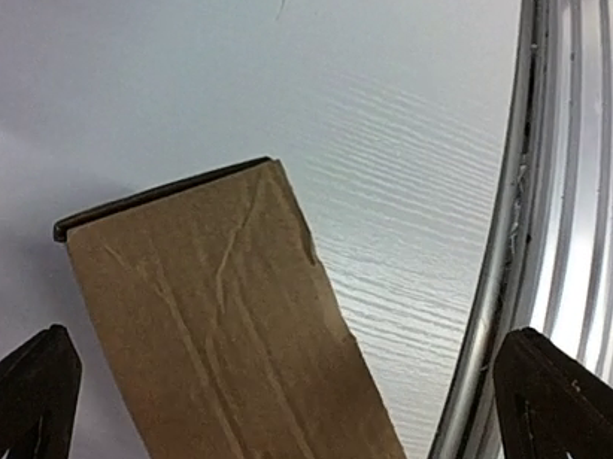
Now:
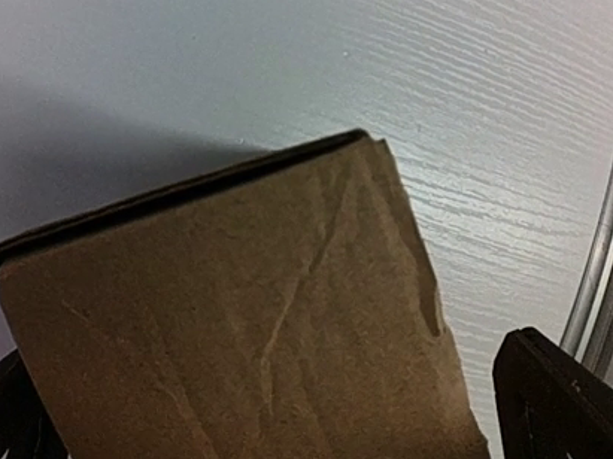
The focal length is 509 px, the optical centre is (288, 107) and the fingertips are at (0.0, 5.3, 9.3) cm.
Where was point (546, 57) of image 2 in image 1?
[430, 143]
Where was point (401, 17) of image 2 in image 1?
[316, 116]
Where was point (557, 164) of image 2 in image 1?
[440, 224]
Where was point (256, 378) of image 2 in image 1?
[214, 288]
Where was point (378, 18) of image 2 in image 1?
[298, 117]
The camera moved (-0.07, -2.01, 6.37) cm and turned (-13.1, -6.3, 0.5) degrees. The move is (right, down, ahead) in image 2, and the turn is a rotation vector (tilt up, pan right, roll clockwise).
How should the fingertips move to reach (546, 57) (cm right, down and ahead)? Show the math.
Same point in image 1: (430, 143)
Lens distortion: too large to triangulate
Estimated depth ≈ 18.7 cm
Right of the camera ≈ 10.4 cm
Down from the camera ≈ -2.0 cm
From the fingertips = (right, down, depth) - fingertips = (10.4, -2.0, 18.7) - (0.0, 5.3, 9.3) = (10.4, -7.3, 9.4) cm
Would closing now pinch that exact spot? no
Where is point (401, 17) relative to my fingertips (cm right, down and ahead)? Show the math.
Same point in image 1: (316, 116)
Lens distortion: too large to triangulate
Estimated depth ≈ 18.1 cm
Right of the camera ≈ 4.2 cm
Down from the camera ≈ -3.3 cm
From the fingertips = (right, down, depth) - fingertips = (4.2, -3.3, 18.1) - (0.0, 5.3, 9.3) = (4.2, -8.6, 8.8) cm
Would closing now pinch that exact spot? no
